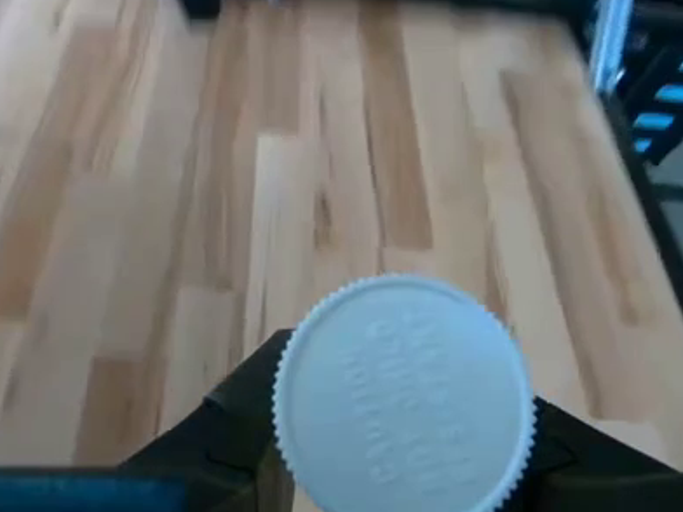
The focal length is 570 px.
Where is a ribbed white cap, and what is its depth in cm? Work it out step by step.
Location: (403, 406)
Edges: (274, 394), (534, 423)
Apparent size = √((534 − 274)² + (423 − 394)²) = 262 px
Real size ≈ 2.8 cm
Depth = focal length × real size ÷ apparent size = 570 × 2.8 ÷ 262 = 6.1 cm
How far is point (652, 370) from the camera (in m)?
0.381
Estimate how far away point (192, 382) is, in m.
0.334
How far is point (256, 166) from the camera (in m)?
0.428
